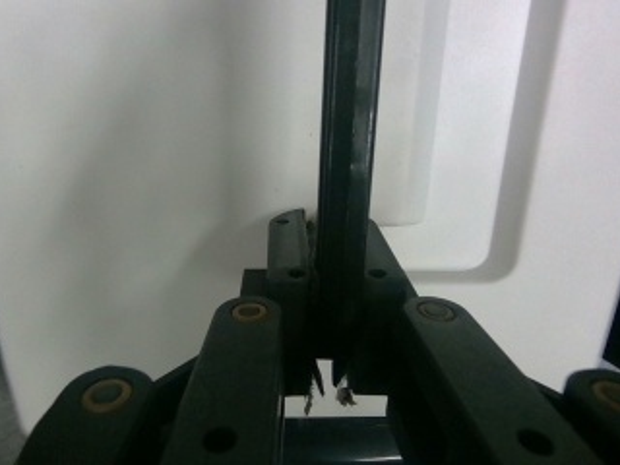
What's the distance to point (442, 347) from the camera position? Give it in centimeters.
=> The depth is 6.7cm.
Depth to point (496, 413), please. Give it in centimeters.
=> It's about 5.5cm away.
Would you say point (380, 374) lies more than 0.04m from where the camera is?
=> yes
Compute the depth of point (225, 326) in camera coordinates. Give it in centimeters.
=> Around 6.9cm.
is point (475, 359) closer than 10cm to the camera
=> yes
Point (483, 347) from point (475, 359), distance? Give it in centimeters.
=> About 0.4cm apart.
